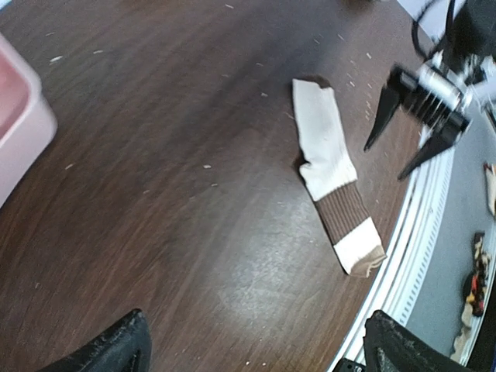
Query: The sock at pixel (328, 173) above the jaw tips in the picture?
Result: Yes.
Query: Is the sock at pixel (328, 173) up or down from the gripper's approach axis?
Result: Move the gripper down.
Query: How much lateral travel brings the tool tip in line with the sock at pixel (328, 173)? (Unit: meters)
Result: Around 0.094 meters right.
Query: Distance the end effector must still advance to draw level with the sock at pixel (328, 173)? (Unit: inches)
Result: 10.2 inches from the fingertips.
